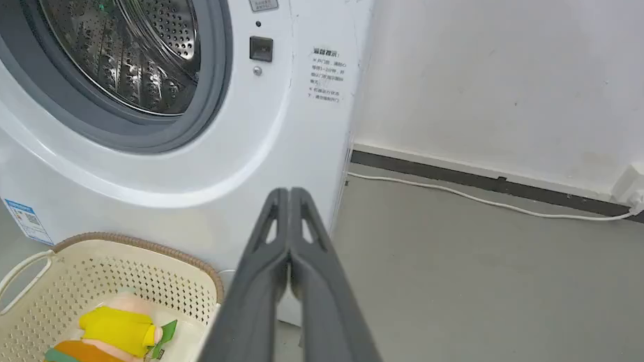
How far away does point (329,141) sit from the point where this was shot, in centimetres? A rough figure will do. Approximately 34 centimetres
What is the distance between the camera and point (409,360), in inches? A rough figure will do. Approximately 24 inches
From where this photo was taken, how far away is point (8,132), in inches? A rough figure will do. Approximately 17 inches
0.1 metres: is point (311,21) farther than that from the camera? Yes
